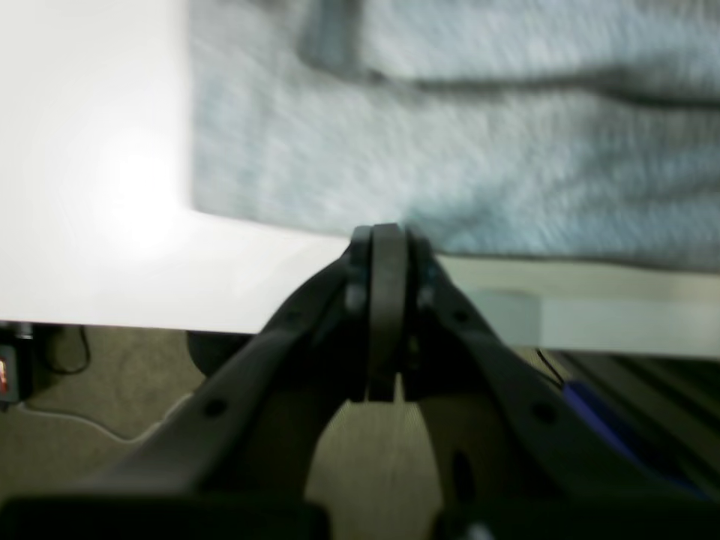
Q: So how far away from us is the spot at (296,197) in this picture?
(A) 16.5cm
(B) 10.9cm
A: A
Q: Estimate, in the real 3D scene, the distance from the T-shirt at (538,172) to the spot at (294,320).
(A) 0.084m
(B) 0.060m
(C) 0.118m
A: C
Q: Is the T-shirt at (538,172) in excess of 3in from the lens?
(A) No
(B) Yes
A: B
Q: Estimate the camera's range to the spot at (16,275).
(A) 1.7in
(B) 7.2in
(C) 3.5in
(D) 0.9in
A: B
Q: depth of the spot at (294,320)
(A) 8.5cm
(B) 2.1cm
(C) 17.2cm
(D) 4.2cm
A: A
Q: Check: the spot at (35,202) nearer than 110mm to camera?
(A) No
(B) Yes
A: A
